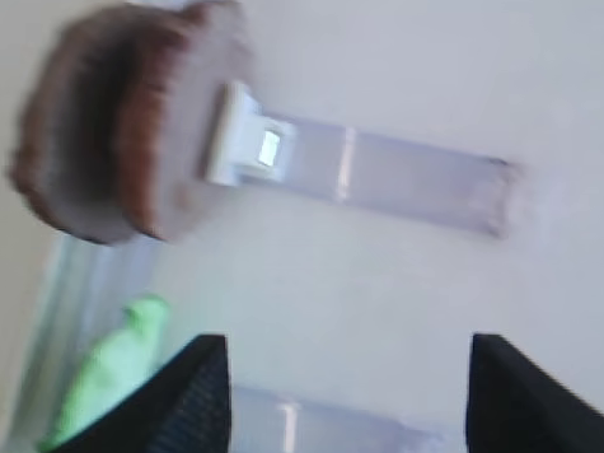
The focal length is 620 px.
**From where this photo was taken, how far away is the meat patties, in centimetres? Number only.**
19.0

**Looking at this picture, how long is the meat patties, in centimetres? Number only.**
8.5

